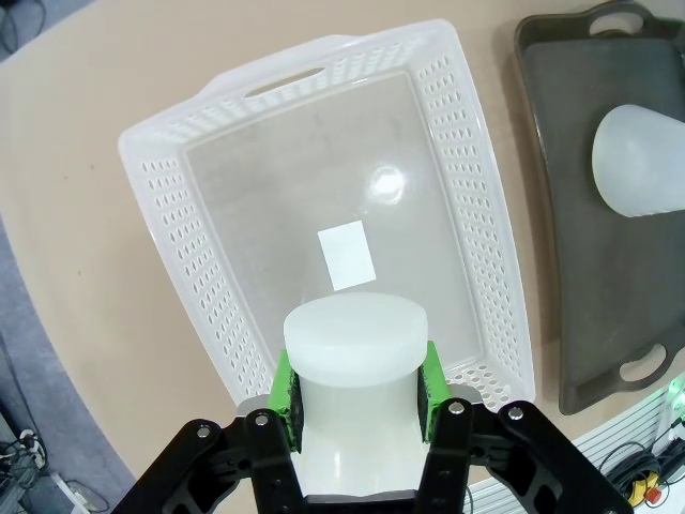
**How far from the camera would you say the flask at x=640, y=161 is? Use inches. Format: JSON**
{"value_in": 9.3}

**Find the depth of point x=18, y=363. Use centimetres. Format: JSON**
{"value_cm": 120.5}

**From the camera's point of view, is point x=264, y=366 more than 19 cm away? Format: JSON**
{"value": true}

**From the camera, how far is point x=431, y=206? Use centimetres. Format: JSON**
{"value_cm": 29.6}

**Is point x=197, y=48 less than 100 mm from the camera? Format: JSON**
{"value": false}

